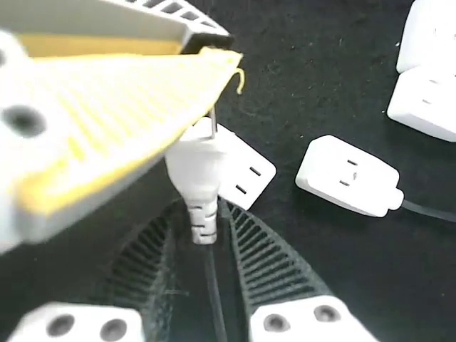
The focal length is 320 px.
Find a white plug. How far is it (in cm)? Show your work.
Position in the image: (339, 172)
Endpoints: (304, 156), (402, 201)
Apparent size = sqrt((402 - 304)^2 + (201 - 156)^2) = 108 px
Real size: about 5.8 cm
Depth = focal length * real size / apparent size = 320 * 5.8 / 108 = 17.2 cm
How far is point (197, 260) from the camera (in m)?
0.180
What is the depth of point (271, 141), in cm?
18.9
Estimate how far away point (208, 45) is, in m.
0.088
